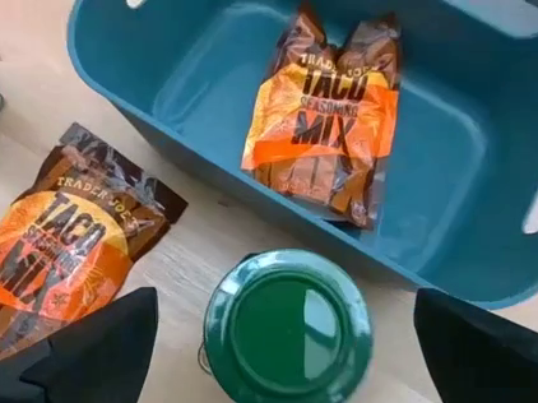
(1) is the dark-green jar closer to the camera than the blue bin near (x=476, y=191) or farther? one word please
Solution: Closer.
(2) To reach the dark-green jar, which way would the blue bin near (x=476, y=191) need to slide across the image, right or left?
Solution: Left.
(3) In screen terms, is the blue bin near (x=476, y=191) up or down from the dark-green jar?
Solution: Up.
